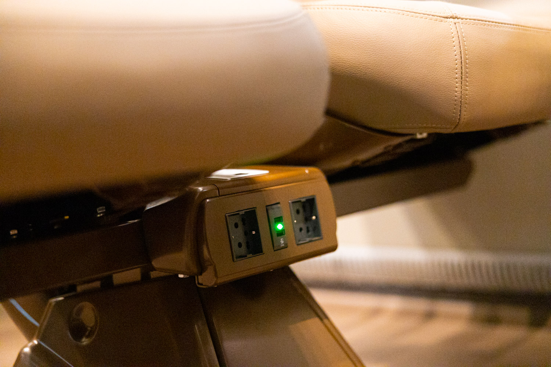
Input: Real size comparison: the illuminated green switch versus the power outlet module. Which is bigger?
Output: the power outlet module
Input: Tell me how long the outlet housing seen at column 244, row 233 is, end to end. (in millimeters)
Output: 44 mm
Input: Distance of the illuminated green switch from the lens, in millimeters?
Output: 600 mm
